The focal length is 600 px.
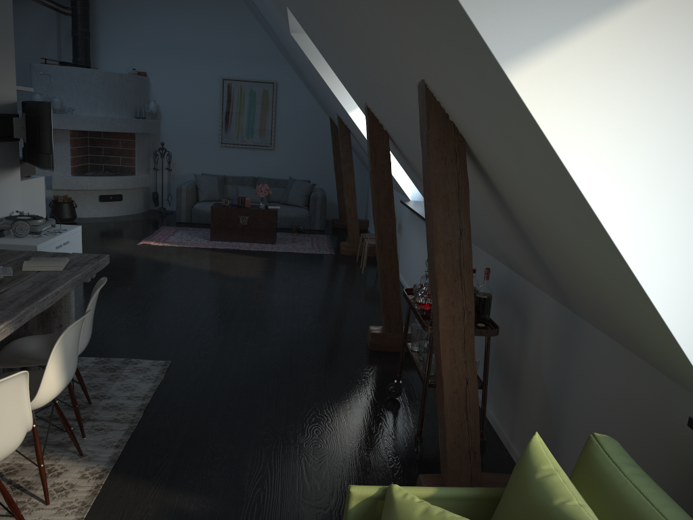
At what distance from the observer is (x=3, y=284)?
3.04 m

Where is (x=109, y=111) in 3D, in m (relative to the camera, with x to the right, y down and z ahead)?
(-3.79, -2.38, 9.61)

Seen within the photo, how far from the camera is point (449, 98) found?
2.09 meters

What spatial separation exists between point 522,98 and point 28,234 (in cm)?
520

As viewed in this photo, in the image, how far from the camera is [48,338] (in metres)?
3.32

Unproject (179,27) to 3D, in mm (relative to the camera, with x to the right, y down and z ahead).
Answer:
(-2864, -3991, 10303)

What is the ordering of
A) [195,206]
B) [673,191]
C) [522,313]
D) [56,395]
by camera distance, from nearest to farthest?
[673,191]
[56,395]
[522,313]
[195,206]

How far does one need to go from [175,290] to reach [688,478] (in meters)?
4.92

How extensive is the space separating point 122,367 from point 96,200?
6471 millimetres

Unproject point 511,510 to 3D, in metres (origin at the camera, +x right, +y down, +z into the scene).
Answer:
(0.46, 0.69, 1.67)

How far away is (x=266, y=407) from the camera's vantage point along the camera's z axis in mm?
3613

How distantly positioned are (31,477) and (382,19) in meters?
2.52

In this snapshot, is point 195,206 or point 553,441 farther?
point 195,206

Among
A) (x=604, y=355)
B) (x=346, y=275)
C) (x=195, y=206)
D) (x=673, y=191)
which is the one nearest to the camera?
(x=673, y=191)

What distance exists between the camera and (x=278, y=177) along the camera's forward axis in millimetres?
10974

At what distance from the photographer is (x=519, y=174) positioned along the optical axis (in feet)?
6.34

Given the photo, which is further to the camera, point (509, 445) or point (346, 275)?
point (346, 275)

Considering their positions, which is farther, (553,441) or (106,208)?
(106,208)

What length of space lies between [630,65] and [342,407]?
2.71 m

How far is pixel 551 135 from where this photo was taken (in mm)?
1490

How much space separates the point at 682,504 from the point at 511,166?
1.18 m

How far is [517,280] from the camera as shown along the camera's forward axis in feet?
10.9

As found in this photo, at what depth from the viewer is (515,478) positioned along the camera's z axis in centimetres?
174
